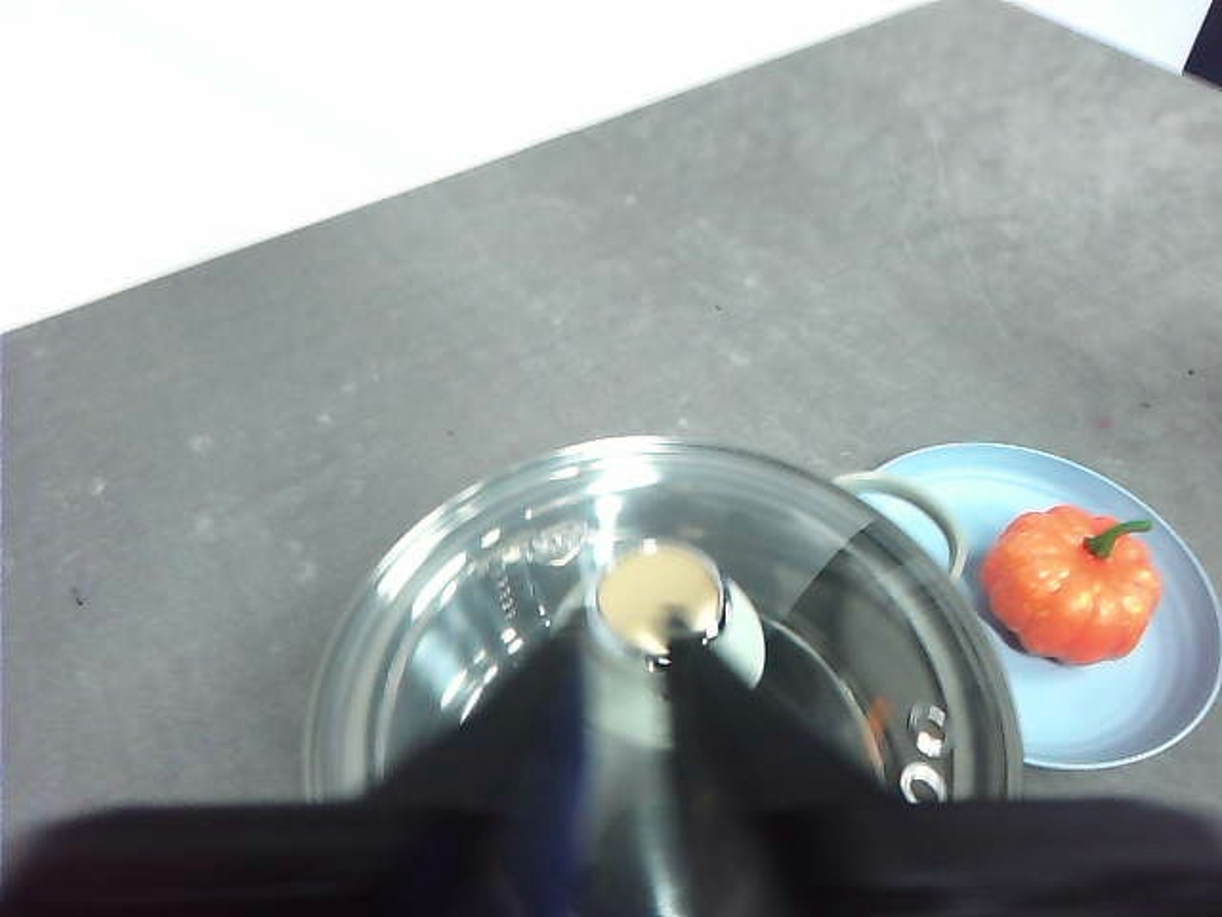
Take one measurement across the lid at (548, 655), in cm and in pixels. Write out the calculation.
Physical size: about 24.0 cm
Opposite edges: (315, 692), (957, 593)
Apparent size = sqrt((957 - 315)^2 + (692 - 593)^2) = 650 px
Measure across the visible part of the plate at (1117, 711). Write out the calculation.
Physical size: about 19.4 cm
Opposite edges: (1005, 446), (1158, 752)
Apparent size = sqrt((1158 - 1005)^2 + (752 - 446)^2) = 342 px
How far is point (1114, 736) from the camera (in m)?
0.429
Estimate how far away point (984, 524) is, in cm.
51.9
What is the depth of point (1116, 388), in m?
0.593
